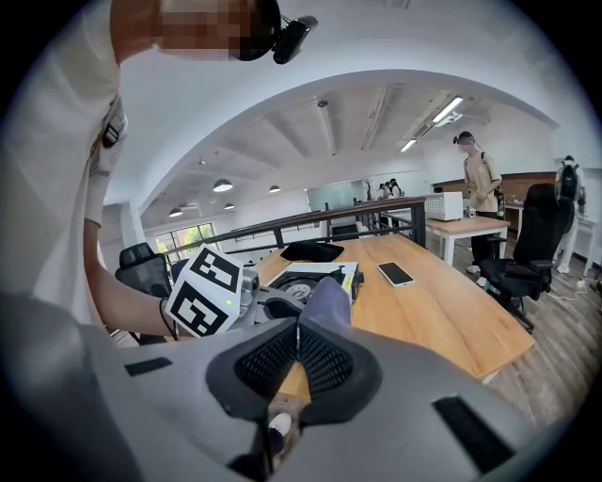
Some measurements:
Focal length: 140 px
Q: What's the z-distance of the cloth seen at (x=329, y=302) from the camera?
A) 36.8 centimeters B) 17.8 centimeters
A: B)
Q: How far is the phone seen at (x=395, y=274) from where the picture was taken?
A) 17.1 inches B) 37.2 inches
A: A)
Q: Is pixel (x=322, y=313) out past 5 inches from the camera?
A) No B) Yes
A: B)
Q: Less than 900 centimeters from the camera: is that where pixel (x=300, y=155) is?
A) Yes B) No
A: A)
